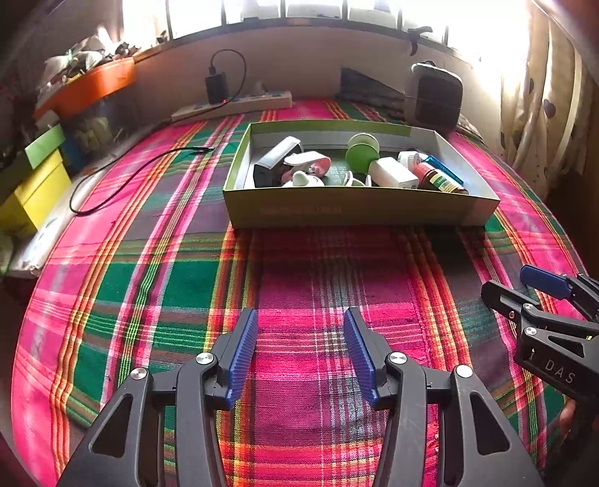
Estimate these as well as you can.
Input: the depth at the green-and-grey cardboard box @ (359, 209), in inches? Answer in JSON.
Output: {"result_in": 6.3}
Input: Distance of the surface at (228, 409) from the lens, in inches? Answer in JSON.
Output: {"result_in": 2.5}
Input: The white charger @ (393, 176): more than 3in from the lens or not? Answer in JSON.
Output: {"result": true}
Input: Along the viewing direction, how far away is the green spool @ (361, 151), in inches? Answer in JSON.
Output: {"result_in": 7.8}
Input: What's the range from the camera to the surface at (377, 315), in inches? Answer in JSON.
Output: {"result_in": 5.0}
